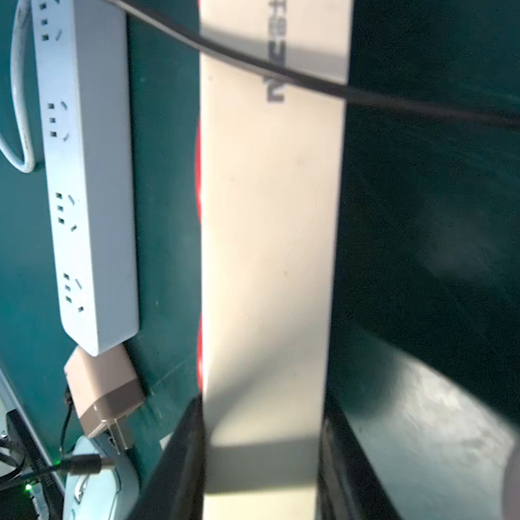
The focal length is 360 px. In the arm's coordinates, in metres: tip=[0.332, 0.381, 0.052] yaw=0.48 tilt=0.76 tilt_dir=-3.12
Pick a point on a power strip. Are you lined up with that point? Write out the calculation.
Power strip: at (79, 27)
Spot straight below the gripper: (254, 428)
Error right in the image ≈ -0.100 m
Error up in the image ≈ 0.117 m
Image right, in the arm's axes = (cos(yaw), sin(yaw)) = (cos(0.48), sin(0.48)) = (0.887, 0.462)
Image up, in the arm's axes = (-sin(yaw), cos(yaw)) = (-0.462, 0.887)
Move = error right * image right + error up * image up = -0.100 * (0.887, 0.462) + 0.117 * (-0.462, 0.887) = (-0.143, 0.058) m
Target = tip + move = (0.332, 0.381) + (-0.143, 0.058) = (0.189, 0.439) m
Distance to move = sqrt((-0.143)^2 + 0.058^2) = 0.154 m
Lined up (within 0.02 m)? 0.154 >= 0.02, so no
